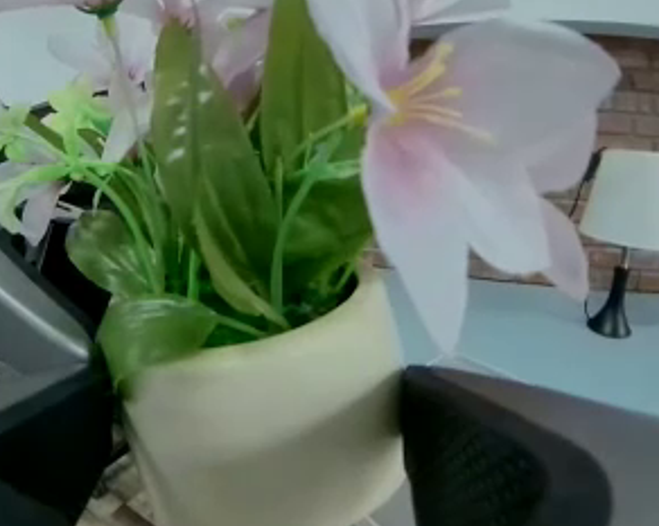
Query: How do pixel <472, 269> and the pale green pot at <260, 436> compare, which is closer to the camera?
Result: The pale green pot at <260, 436>.
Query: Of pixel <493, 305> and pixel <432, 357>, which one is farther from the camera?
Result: Pixel <493, 305>.
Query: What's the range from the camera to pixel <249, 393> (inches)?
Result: Around 2.6 inches.
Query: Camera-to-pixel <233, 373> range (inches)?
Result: Around 2.5 inches.
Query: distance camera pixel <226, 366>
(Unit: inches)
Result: Around 2.5 inches.
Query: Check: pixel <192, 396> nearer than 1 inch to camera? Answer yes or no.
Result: No.
